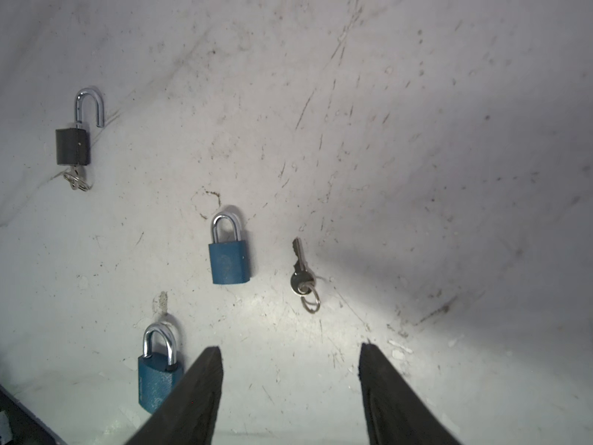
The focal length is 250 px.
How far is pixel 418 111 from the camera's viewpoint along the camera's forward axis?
11.8cm

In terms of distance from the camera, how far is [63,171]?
0.739ft

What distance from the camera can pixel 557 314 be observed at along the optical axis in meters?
0.11

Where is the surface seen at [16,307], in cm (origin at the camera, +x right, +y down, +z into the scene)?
(-32.6, 9.2, 28.1)

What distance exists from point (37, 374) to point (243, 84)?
37.5 centimetres

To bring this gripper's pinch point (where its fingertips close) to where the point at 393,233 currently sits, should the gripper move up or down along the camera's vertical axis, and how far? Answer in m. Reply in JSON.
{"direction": "up", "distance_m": 0.043}

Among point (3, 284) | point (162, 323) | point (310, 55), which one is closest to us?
point (310, 55)

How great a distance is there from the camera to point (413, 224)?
0.12m

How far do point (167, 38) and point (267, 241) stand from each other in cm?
14.9

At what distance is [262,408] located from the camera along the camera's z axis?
0.17 metres

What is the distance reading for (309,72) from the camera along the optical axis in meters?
0.13

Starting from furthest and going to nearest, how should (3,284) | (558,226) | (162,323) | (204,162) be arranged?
1. (3,284)
2. (162,323)
3. (204,162)
4. (558,226)

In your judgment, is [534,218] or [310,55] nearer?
[534,218]

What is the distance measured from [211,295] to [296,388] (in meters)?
0.08

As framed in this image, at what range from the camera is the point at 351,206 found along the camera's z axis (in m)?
0.13

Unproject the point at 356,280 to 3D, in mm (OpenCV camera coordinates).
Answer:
(32, 29, 136)

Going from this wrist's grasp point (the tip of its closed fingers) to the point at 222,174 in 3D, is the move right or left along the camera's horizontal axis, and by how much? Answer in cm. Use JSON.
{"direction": "left", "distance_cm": 4.4}

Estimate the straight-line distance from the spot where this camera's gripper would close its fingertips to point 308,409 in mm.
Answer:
82

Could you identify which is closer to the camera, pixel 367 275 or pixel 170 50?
pixel 367 275

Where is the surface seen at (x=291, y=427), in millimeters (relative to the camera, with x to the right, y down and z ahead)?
(-3, 119, 159)

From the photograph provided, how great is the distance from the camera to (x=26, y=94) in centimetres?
23.8

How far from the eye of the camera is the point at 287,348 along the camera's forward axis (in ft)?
0.51

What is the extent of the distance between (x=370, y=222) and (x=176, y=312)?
0.15 m

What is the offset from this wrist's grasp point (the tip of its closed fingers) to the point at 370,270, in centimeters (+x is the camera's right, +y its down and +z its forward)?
(4.3, -2.4, 3.7)

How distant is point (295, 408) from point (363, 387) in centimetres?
8.2

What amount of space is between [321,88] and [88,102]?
0.21 metres

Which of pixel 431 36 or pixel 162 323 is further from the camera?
pixel 162 323
